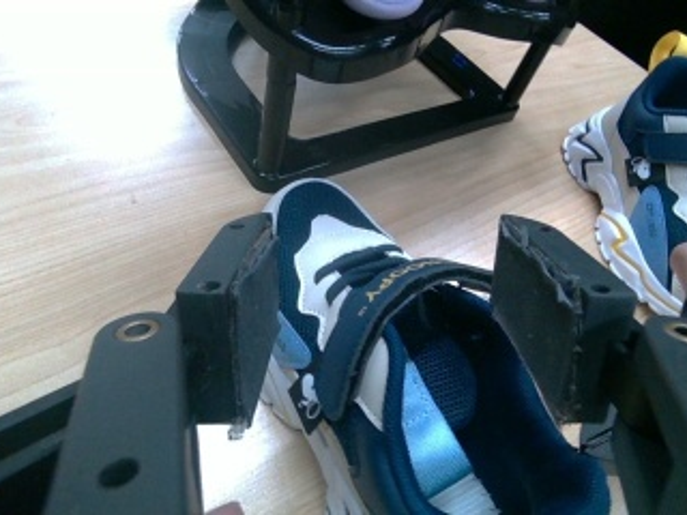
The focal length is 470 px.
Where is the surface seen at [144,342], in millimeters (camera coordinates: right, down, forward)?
(-30, 13, 71)

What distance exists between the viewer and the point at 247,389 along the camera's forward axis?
0.279 ft

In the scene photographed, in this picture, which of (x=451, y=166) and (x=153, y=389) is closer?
(x=153, y=389)

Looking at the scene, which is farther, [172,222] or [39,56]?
[39,56]

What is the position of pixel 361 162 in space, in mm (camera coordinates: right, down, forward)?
(13, -68, 334)

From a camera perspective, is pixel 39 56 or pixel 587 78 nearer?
pixel 39 56

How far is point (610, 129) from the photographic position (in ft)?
1.191

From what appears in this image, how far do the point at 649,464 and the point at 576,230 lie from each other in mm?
320

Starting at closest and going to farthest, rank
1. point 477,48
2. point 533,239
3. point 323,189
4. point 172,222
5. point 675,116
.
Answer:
1. point 533,239
2. point 323,189
3. point 172,222
4. point 675,116
5. point 477,48

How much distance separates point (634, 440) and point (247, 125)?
0.294m

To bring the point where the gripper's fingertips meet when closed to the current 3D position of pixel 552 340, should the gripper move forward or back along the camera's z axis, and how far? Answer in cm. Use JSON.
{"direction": "back", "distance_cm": 2.1}

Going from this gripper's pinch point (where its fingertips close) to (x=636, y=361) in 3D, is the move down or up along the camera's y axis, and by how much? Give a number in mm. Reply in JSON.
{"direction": "down", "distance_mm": 21}

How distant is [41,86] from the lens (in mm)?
312

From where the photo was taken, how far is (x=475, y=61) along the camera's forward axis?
47.6 centimetres

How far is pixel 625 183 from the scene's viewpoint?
0.337 metres

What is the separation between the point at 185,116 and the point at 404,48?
0.163 metres

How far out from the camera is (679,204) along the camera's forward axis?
304mm

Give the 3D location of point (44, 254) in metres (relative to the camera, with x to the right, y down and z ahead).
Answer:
(-0.153, -0.002, 0.242)

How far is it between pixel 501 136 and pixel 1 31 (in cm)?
39.2

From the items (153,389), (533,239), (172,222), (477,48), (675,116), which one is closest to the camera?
(153,389)

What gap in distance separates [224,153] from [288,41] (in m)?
0.110

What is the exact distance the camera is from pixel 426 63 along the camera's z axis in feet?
1.456

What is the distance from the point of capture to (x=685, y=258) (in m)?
0.176

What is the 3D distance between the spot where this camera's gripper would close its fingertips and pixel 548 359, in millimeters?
44

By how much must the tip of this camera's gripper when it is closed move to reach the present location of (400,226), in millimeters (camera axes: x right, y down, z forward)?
(31, -16, 204)

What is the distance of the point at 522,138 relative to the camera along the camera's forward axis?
1.348 feet

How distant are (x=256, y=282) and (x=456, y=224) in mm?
255
